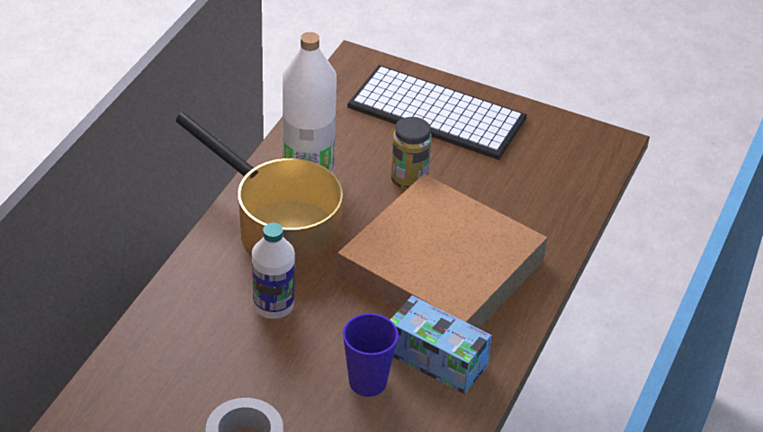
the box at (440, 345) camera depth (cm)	235
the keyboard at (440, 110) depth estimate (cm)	284
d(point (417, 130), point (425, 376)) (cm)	46
